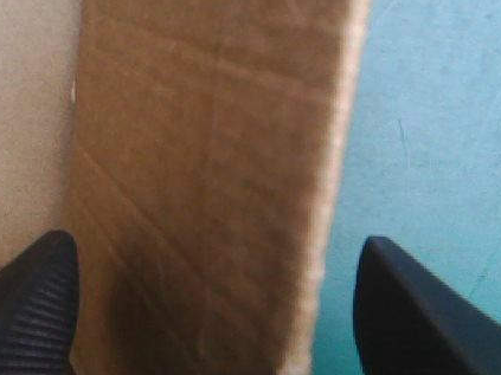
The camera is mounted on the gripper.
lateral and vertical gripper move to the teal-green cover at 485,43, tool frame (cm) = right by 7.8 and up by 3.4
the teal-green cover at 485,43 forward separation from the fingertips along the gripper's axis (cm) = 6.5
